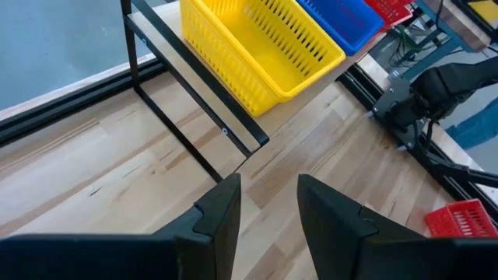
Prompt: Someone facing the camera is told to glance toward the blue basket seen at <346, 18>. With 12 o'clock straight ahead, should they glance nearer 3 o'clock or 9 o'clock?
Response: 9 o'clock

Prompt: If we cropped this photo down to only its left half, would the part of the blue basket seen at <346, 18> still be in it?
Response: no

